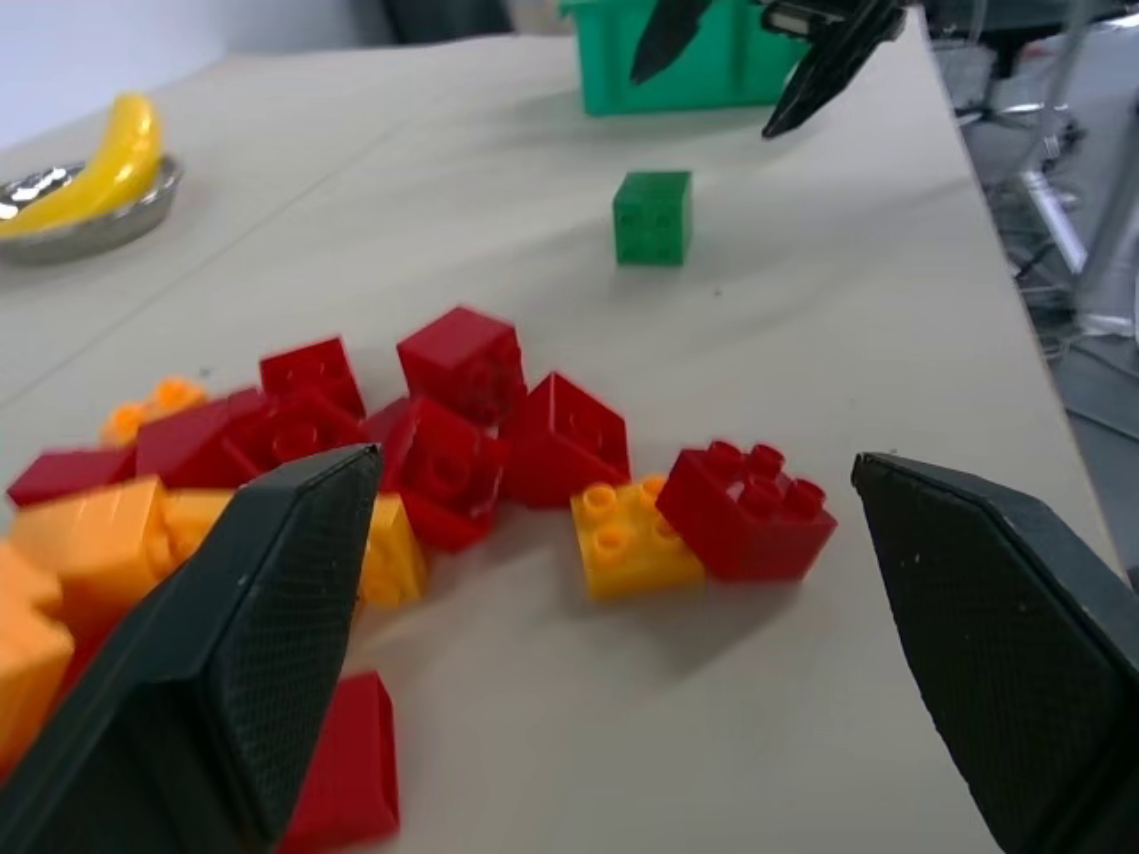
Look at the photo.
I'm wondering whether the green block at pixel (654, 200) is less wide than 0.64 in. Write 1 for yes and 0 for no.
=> 0
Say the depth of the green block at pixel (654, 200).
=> About 31.9 cm.
